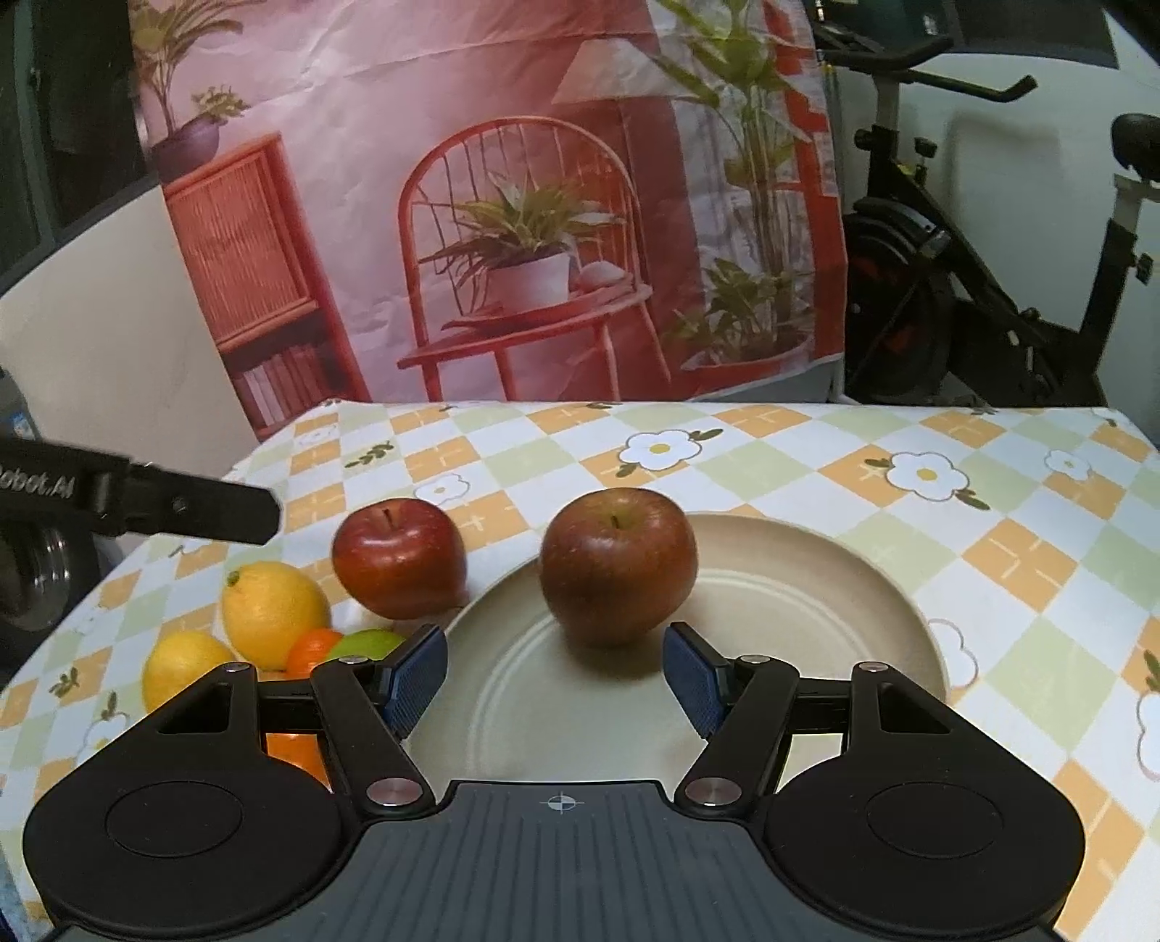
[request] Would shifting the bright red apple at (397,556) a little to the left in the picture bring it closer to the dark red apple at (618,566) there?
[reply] No
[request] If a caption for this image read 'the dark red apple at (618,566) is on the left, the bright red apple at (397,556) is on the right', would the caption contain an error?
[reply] Yes
